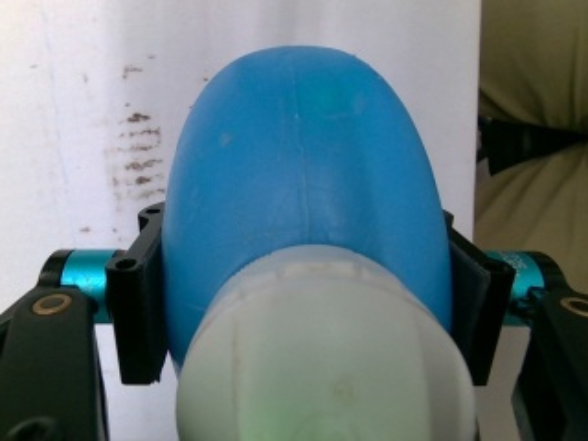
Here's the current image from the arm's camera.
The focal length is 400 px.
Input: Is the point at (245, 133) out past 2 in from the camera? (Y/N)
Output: Y.
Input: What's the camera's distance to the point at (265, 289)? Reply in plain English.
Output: That's 2.5 in.
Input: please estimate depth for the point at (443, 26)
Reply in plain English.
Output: Approximately 10.9 in.
